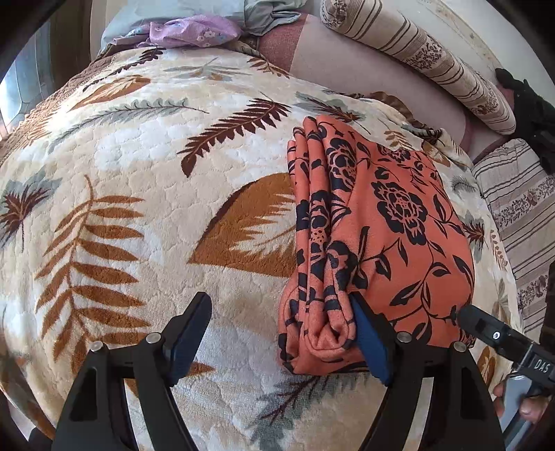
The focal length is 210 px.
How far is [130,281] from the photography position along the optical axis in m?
0.118

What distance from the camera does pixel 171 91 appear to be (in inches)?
9.60

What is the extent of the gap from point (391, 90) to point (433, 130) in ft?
0.532

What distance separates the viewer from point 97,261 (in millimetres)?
112

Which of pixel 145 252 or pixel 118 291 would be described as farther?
pixel 145 252

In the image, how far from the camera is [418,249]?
14.8cm

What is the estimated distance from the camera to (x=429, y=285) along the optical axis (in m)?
0.135

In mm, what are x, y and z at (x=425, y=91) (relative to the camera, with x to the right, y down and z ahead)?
(434, -429, 394)

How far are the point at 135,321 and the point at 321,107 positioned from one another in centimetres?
41.0

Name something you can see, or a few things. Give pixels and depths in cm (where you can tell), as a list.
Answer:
- leaf-patterned blanket (145,194): 15.5 cm
- striped bolster (416,59)
- orange floral garment (388,225): 14.7 cm

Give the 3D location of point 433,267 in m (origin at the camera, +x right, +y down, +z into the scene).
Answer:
(0.134, 0.025, 0.145)

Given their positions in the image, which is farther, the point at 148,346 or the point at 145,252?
the point at 145,252

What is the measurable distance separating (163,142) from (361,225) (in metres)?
0.210

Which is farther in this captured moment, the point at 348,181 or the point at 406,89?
the point at 406,89

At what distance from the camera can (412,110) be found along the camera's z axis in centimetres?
43.3

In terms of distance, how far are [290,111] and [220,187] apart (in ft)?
0.641

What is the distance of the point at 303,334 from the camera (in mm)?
106

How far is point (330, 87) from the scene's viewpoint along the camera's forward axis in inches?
17.40
